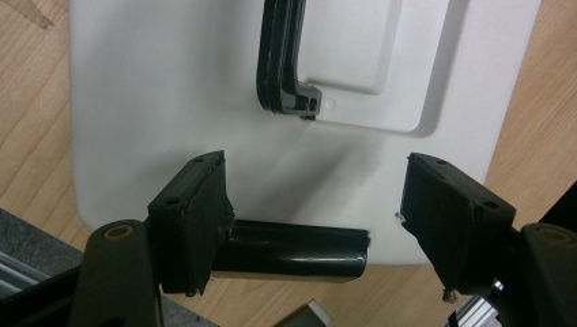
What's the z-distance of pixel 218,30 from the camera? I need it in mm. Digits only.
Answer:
109
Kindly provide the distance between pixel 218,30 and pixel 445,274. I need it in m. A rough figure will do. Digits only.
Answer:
0.11
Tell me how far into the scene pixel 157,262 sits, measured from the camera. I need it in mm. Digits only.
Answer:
66
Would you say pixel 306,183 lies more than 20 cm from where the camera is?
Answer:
no
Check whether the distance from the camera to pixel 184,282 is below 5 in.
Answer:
yes
